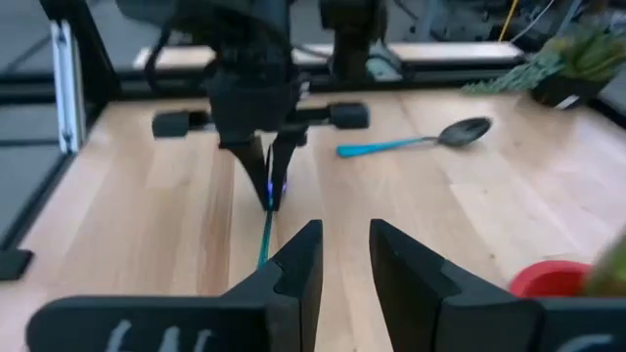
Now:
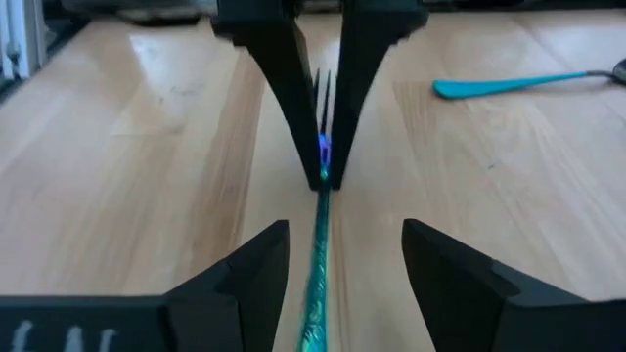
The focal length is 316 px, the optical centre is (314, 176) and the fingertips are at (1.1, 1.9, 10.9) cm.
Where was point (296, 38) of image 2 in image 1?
[255, 142]
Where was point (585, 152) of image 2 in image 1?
[413, 187]
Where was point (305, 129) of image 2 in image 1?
[260, 182]
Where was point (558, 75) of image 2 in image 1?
[407, 140]
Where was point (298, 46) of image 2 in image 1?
[257, 145]
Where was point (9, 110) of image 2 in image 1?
[72, 175]
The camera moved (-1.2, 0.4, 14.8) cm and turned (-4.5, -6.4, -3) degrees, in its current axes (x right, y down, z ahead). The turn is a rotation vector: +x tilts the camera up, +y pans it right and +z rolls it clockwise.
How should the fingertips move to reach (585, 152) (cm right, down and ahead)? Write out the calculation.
Match in image 1: (413, 187)
Lens distortion: small
With the camera's turn undone = (413, 187) rotated by (4.5, 6.4, 3) degrees = (453, 168)
Parallax in x = 453 - 585 = -132 px
Pixels from centre = 453 - 314 = 139 px
Depth = (focal length * move right - pixels from centre * move ahead) / parallax = (316 * (-1.2) - 139 * 14.8) / (-132) = (-379.2 - 2057.2) / (-132) = -2436.4 / (-132) = 18.5 cm
Right of the camera ≈ 16.1 cm
Down from the camera ≈ -1.5 cm
From the fingertips = (right, down, depth) - fingertips = (16.1, -1.5, 18.5) - (1.1, 1.9, 10.9) = (15.0, -3.4, 7.6) cm
Would the fingertips close on that exact spot? no
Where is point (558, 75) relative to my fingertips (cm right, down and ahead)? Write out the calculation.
Match in image 1: (407, 140)
Lens distortion: small
With the camera's turn undone = (407, 140) rotated by (4.5, 6.4, 3) degrees = (451, 119)
Parallax in x = 451 - 558 = -107 px
Pixels from centre = 451 - 314 = 137 px
Depth = (focal length * move right - pixels from centre * move ahead) / parallax = (316 * (-1.2) - 137 * 14.8) / (-107) = (-379.2 - 2027.6) / (-107) = -2406.8 / (-107) = 22.5 cm
Right of the camera ≈ 17.6 cm
Down from the camera ≈ -7.3 cm
From the fingertips = (right, down, depth) - fingertips = (17.6, -7.3, 22.5) - (1.1, 1.9, 10.9) = (16.5, -9.2, 11.6) cm
Would the fingertips close on that exact spot? no
